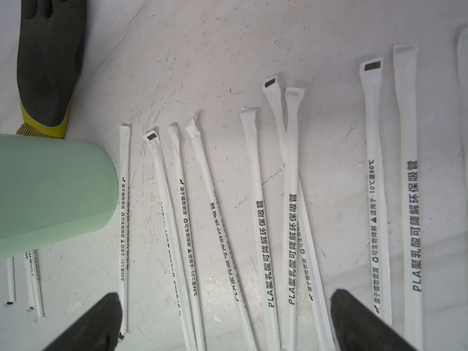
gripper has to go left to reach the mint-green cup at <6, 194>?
Yep.
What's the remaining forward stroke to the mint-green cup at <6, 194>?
7.7 cm.
